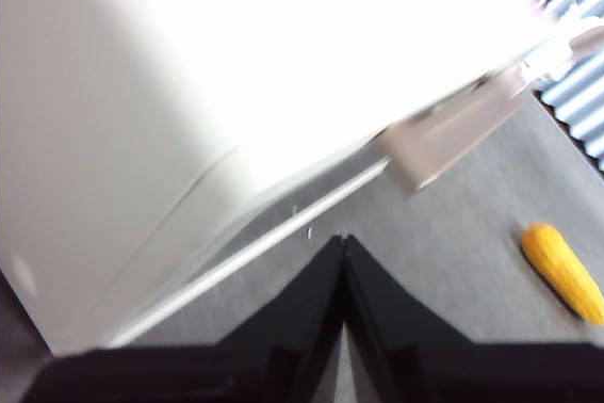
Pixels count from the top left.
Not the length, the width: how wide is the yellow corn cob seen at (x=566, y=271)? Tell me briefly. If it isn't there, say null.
Maybe 4.7 cm.
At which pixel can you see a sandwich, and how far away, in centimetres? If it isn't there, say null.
null
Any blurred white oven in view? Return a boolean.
True
